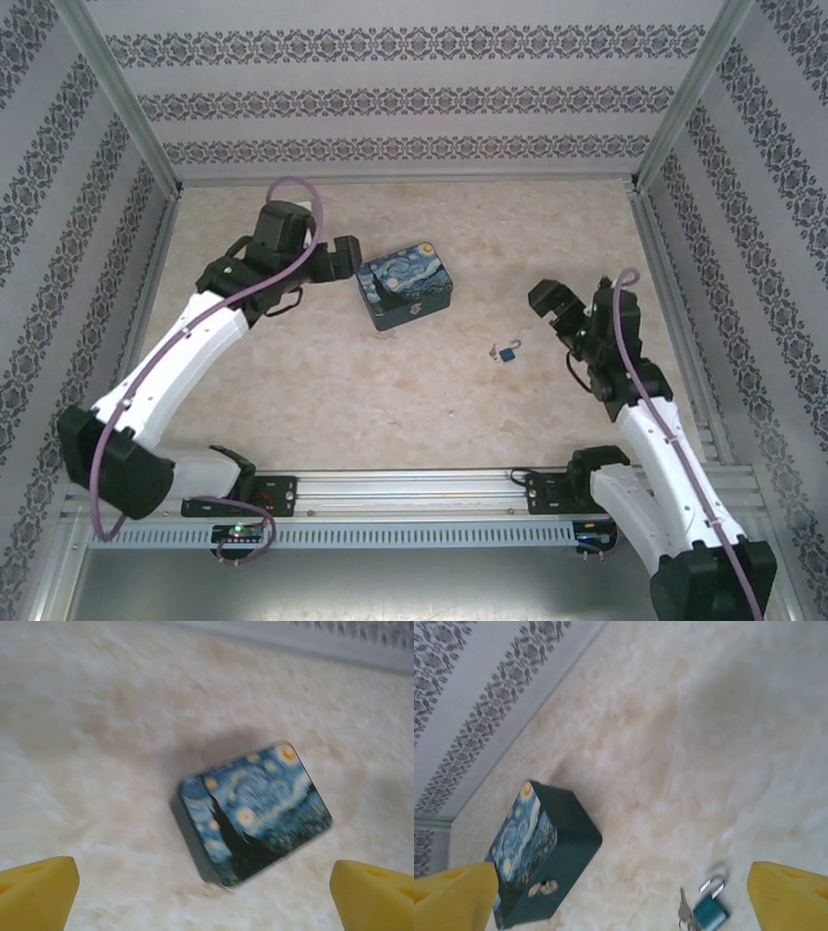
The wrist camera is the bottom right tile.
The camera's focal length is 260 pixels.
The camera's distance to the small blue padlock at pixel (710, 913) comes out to 22 centimetres.
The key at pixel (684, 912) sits 25 centimetres from the camera.
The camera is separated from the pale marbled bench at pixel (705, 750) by 27 centimetres.
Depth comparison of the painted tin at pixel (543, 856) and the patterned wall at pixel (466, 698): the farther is the patterned wall.
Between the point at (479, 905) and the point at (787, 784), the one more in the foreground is the point at (479, 905).
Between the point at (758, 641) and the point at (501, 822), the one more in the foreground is the point at (758, 641).
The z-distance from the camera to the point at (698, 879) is 24 centimetres.
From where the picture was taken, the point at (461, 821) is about 77 centimetres away.
